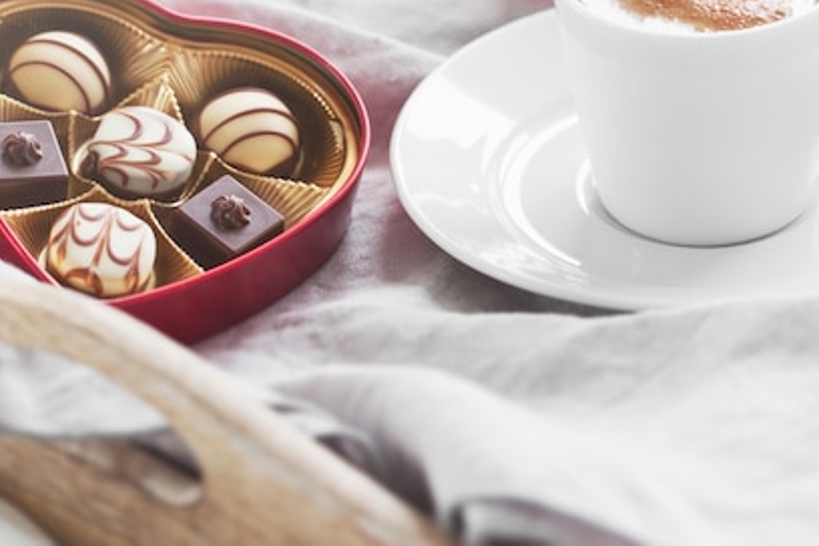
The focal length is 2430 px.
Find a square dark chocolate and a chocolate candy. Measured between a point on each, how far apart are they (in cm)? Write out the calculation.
Square dark chocolate: at (223, 221), depth ≈ 55.9 cm
Chocolate candy: at (139, 153), depth ≈ 57.6 cm
Gap in the image plane ≈ 2.6 cm
Depth gap = 57.6 - 55.9 = 1.7 cm
Straight-line distance = sqrt(gap in the image plane^2 + depth gap^2) = sqrt(2.6^2 + 1.7^2) = 3.1 cm
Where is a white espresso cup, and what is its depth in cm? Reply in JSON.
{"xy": [719, 87], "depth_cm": 54.1}
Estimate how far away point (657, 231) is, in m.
0.57
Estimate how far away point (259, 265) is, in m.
0.56
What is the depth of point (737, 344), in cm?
50.3
